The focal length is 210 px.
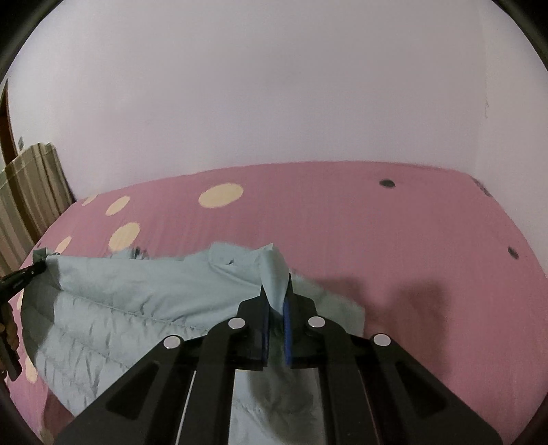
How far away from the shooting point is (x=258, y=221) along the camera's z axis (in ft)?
1.25

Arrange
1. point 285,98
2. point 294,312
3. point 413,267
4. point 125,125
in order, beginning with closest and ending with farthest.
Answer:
point 294,312 → point 413,267 → point 285,98 → point 125,125

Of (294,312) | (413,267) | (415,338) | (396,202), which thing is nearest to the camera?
(294,312)

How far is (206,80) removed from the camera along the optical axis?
1.415 ft

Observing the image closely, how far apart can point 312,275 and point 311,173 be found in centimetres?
29.1

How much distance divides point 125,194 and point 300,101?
2.072ft

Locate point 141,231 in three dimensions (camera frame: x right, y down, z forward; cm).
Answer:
(-31.0, -0.4, 41.7)

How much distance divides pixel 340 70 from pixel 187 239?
0.51m

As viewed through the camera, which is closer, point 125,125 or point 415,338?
point 415,338

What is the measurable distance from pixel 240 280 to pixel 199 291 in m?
0.04

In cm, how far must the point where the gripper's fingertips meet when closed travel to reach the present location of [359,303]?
15.8

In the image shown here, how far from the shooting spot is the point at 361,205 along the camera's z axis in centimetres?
37.6

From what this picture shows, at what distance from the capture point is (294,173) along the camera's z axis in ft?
1.62

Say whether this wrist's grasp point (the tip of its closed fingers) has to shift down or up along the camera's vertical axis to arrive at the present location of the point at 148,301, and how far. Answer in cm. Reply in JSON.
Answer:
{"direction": "down", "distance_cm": 2.9}

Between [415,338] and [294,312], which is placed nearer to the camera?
[294,312]

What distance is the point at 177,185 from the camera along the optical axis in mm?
552

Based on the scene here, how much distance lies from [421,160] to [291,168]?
0.38 metres

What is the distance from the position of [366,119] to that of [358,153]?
98 mm

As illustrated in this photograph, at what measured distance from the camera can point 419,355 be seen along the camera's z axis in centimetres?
16.9

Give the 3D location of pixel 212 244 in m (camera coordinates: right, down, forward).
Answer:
(-0.100, 0.017, 0.324)

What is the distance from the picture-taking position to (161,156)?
591 millimetres

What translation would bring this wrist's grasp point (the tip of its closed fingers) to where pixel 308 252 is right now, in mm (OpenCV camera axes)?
(46, -7, 182)

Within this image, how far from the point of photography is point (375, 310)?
226 millimetres

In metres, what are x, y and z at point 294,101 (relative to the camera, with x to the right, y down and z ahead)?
(0.044, -0.324, 0.450)

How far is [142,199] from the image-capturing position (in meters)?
0.53

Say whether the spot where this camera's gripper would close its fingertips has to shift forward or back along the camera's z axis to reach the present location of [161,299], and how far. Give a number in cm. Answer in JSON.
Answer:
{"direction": "forward", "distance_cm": 4.1}

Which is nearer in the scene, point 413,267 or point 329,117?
point 413,267
